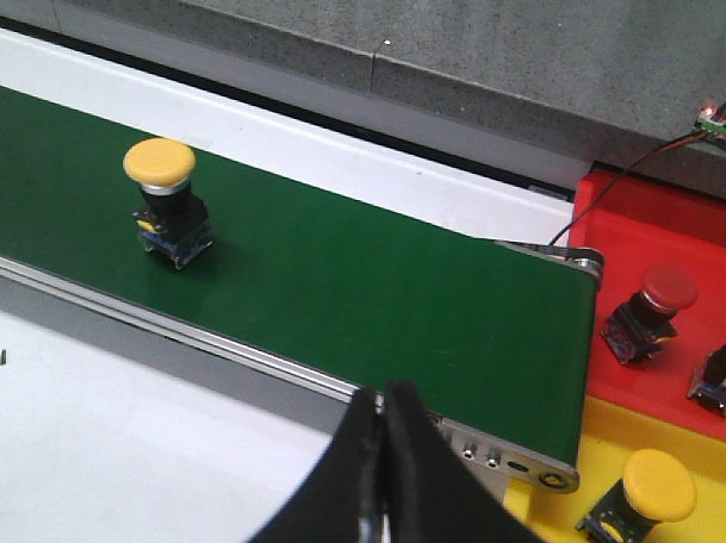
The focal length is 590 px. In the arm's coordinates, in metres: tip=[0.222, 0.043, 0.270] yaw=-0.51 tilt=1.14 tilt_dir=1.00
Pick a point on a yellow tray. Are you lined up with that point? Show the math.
Yellow tray: pixel (714, 445)
Spot straight below the gripper: below the image
Offset right in the image ≈ 0.237 m
Offset up in the image ≈ 0.126 m
Image right, in the arm's axes = (cos(yaw), sin(yaw)) = (cos(-0.51), sin(-0.51)) = (0.873, -0.488)
Image up, in the arm's axes = (-sin(yaw), cos(yaw)) = (0.488, 0.873)
Move = offset right · image right + offset up · image up = 0.237 · (0.873, -0.488) + 0.126 · (0.488, 0.873) = (0.268, -0.006) m
Goal = tip + move = (0.222, 0.043) + (0.268, -0.006) = (0.490, 0.037) m
Distance to move = √(0.268² + (-0.006)²) = 0.268 m
Lined up (within 0.02 m)? 0.268 ≥ 0.02, so no
